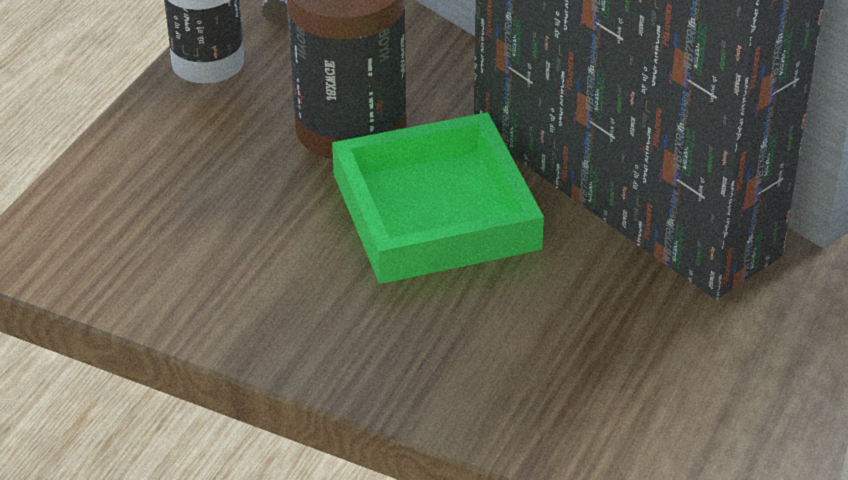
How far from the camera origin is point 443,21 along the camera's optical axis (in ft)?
3.737

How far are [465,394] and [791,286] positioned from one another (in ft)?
0.603

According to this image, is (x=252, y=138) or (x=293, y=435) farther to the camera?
(x=252, y=138)

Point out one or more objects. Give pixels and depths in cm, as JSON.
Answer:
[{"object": "tray", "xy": [436, 197], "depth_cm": 101.3}]

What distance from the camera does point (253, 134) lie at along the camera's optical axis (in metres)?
1.059

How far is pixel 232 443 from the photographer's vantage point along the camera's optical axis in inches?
83.46

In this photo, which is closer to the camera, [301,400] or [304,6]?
[301,400]

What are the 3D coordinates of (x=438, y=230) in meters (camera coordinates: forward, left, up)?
(0.963, -0.007, 0.005)

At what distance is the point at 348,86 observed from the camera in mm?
1006

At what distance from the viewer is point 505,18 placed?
98.7cm

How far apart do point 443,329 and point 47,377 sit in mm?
1339

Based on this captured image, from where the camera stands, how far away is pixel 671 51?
894mm

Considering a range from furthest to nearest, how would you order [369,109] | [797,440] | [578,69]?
[369,109] → [578,69] → [797,440]

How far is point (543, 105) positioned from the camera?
3.268ft

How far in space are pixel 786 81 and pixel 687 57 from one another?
0.158 ft

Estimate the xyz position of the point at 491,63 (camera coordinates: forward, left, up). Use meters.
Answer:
(1.016, -0.036, 0.095)

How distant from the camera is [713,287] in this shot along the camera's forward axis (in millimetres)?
952

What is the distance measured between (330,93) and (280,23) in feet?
0.460
